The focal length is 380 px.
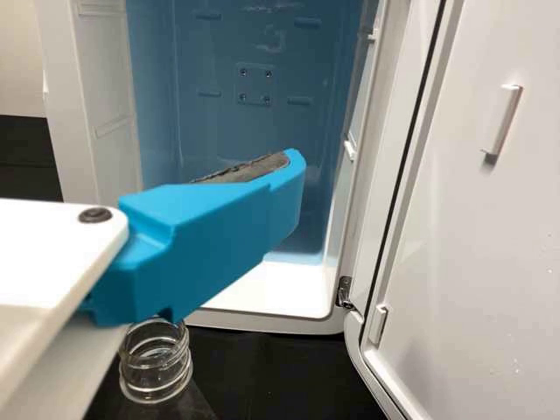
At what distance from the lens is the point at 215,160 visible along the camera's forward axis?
1.651 feet

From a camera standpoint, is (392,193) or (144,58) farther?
(144,58)

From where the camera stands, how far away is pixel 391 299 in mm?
287

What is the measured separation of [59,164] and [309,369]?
0.269 meters

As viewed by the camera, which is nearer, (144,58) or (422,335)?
(422,335)

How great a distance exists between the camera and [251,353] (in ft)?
1.160

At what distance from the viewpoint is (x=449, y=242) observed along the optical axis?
0.752 feet

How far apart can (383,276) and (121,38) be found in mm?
287

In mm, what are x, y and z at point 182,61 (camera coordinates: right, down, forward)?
(-108, -171, 440)

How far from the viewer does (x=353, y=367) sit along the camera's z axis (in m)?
0.345

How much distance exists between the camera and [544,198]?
6.87 inches

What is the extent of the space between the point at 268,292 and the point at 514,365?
232 millimetres

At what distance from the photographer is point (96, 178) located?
0.306 m

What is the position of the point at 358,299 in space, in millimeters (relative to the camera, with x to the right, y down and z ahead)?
(69, 75, 320)

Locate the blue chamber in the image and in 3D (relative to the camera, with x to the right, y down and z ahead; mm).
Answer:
[255, 97], at (-26, -138, 466)

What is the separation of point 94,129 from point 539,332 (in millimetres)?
313

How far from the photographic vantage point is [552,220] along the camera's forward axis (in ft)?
0.566

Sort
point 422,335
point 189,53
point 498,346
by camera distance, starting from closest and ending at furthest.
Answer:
point 498,346, point 422,335, point 189,53
